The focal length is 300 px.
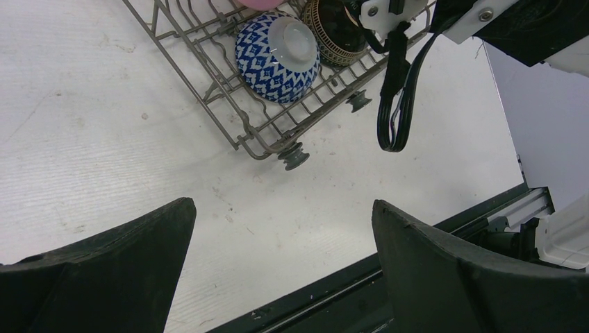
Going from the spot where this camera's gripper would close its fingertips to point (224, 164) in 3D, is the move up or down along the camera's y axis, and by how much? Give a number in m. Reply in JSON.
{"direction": "up", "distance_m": 0.023}

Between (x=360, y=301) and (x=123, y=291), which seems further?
(x=360, y=301)

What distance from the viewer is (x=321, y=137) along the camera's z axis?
42.7cm

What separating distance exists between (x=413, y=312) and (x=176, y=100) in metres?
0.322

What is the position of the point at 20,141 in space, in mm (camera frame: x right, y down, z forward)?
(-245, -26, 267)

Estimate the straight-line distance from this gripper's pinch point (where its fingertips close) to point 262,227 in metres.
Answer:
0.223

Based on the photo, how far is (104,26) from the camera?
1.033 ft

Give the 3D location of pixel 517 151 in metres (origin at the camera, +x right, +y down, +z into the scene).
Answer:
(0.558, -0.046, 0.737)

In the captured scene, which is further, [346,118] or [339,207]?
[346,118]

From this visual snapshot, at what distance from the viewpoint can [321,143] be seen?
0.425m

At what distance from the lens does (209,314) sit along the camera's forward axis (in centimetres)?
32.1

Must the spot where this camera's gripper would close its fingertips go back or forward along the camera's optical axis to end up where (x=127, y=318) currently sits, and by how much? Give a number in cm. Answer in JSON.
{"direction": "back", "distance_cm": 5.9}

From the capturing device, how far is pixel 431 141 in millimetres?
542

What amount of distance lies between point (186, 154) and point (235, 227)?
0.100 m

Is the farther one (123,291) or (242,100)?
(242,100)

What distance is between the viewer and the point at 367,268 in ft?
1.418

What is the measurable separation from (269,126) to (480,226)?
0.463 m

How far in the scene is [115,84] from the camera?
12.26 inches

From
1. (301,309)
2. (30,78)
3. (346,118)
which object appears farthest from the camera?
(346,118)

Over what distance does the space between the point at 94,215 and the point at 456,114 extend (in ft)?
2.036

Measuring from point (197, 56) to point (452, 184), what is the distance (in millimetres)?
486

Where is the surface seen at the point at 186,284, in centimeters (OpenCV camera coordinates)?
(-11.2, 12.0, 31.4)

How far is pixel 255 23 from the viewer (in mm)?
352

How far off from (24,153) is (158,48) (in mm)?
168

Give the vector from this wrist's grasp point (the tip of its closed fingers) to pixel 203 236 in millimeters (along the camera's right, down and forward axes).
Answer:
(-93, 56, 180)

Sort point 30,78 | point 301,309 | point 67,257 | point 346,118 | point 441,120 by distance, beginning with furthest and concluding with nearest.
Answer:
point 441,120 → point 346,118 → point 301,309 → point 30,78 → point 67,257

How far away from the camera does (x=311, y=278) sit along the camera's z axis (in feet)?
1.263
